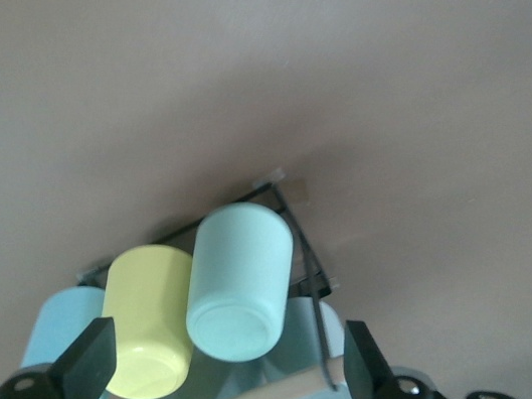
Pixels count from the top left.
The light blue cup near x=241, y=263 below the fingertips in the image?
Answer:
no
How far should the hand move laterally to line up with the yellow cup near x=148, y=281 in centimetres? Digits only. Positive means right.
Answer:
-6.4
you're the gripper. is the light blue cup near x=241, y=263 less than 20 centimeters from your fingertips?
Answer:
yes
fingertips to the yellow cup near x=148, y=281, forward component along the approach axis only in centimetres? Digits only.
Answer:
10.0
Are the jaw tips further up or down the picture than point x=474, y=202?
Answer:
down
